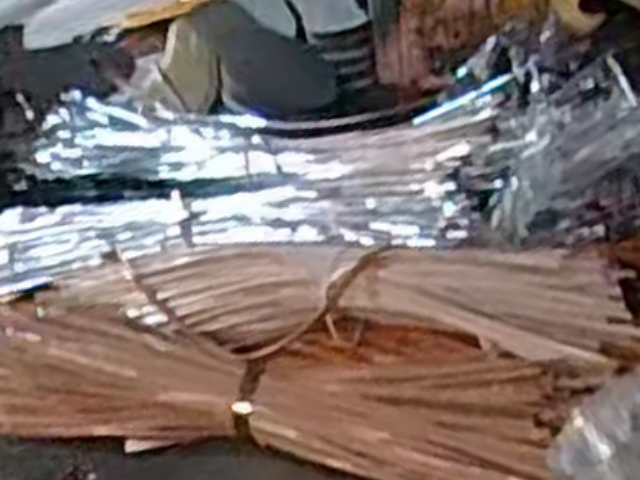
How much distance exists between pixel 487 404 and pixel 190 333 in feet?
0.85

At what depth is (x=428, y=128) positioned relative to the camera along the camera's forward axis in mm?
1262

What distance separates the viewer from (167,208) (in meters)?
1.19

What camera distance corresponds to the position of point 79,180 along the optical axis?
1322 millimetres

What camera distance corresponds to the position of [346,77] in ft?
4.65

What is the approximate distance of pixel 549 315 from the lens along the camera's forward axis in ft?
3.39

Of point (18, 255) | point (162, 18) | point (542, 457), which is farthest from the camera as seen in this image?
point (162, 18)

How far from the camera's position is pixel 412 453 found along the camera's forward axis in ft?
3.19

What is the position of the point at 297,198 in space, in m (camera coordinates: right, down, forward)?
(-0.021, -0.039, 1.167)

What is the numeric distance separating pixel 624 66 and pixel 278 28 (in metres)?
0.48

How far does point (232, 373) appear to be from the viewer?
1.01 metres

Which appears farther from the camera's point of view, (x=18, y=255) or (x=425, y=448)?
(x=18, y=255)

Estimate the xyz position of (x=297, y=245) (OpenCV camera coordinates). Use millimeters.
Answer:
(-20, 5, 1101)

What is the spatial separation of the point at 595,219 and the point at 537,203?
0.172ft

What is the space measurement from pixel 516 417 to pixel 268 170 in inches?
17.47

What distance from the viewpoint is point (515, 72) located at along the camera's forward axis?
1.22m

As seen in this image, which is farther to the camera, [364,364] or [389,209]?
[389,209]

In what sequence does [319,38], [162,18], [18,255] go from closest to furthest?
[18,255] → [319,38] → [162,18]

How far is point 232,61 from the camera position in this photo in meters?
1.48

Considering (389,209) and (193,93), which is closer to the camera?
(389,209)

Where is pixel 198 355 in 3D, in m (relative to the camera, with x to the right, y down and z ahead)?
(-0.100, 0.095, 1.019)

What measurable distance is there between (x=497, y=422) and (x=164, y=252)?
356mm

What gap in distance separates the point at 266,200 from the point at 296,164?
0.14m
